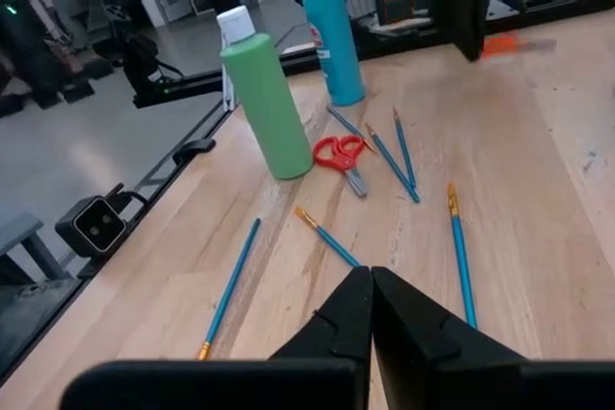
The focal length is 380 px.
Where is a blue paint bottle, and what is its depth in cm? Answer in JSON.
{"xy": [322, 17], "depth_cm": 44.4}
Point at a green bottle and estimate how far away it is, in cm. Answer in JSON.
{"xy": [249, 57], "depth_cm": 33.0}
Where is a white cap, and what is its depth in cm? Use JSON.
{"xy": [236, 24], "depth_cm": 32.4}
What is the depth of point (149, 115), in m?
3.629
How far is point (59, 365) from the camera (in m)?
0.288
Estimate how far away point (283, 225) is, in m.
0.348
